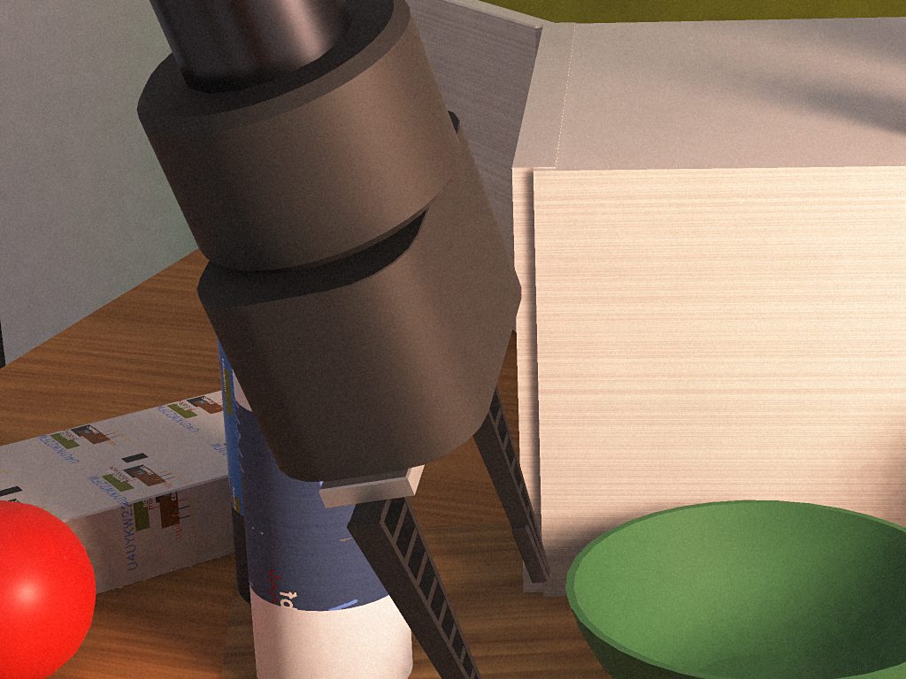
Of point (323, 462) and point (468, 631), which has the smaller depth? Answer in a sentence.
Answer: Point (323, 462) is in front.
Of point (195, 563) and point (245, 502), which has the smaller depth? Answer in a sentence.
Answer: Point (245, 502) is in front.
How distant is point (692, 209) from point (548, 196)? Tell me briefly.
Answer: Somewhere around 0.054 m.
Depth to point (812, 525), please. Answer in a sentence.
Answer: I'd estimate 0.758 m.
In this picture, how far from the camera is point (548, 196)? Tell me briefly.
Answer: 0.743 m, roughly.
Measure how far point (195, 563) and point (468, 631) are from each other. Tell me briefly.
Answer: Around 0.135 m, point to point.
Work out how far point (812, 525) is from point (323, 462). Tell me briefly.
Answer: Close to 0.332 m.
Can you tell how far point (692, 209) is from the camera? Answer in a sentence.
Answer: I'd estimate 0.740 m.
